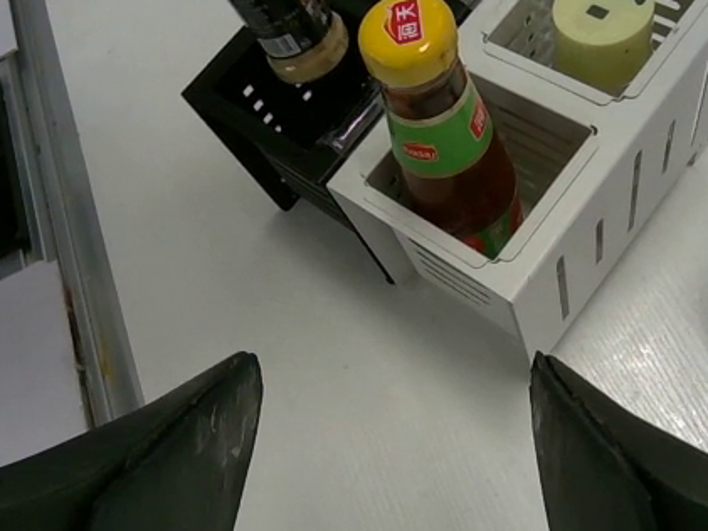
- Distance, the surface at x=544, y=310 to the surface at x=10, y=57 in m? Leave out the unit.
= 0.566
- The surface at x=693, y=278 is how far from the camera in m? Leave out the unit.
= 0.365
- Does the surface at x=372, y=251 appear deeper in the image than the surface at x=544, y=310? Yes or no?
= Yes
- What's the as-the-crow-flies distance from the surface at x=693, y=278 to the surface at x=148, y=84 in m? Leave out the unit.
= 0.448
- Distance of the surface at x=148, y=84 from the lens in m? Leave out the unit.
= 0.572
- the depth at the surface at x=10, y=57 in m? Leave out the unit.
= 0.642
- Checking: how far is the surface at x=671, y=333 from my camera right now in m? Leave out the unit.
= 0.356
